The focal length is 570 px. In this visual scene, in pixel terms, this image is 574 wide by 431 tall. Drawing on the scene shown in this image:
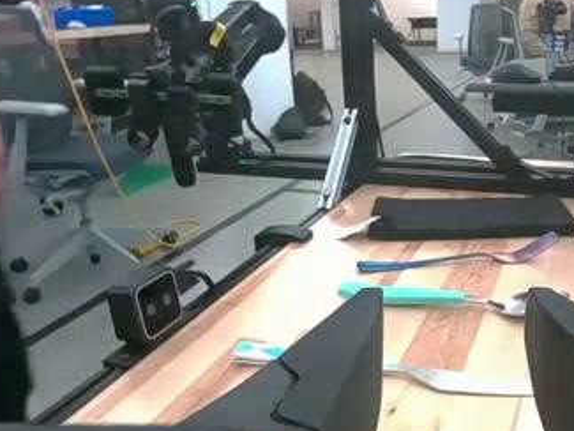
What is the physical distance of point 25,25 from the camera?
2.743 m

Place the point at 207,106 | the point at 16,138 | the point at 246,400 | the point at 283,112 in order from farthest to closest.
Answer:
the point at 283,112 > the point at 16,138 > the point at 207,106 > the point at 246,400

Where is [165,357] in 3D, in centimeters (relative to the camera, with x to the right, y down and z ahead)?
(-8.8, 10.6, 45.4)

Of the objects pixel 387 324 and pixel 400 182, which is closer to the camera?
pixel 387 324

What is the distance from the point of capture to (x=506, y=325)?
17.02 inches

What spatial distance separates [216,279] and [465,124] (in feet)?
1.246

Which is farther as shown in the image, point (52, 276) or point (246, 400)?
point (52, 276)

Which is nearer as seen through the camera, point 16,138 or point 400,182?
point 400,182

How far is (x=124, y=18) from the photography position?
4.171 m

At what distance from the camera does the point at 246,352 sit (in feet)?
1.431

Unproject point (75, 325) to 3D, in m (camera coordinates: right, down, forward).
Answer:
(-0.746, 0.398, 2.256)

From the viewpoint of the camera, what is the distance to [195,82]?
765 millimetres

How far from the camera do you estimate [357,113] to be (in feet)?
2.583

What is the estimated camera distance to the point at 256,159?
3.044 feet

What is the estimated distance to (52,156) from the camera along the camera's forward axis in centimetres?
245.6

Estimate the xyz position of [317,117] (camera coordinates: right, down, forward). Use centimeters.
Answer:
(26.8, -82.0, 483.4)

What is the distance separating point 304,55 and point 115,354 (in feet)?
14.855

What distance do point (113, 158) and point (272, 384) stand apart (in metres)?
2.685

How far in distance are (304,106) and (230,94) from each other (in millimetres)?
4054

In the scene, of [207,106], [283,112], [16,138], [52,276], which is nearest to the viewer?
[207,106]

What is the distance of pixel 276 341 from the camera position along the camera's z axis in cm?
45.5

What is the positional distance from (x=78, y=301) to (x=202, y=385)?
2.175m

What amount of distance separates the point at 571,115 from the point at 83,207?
2.208 m
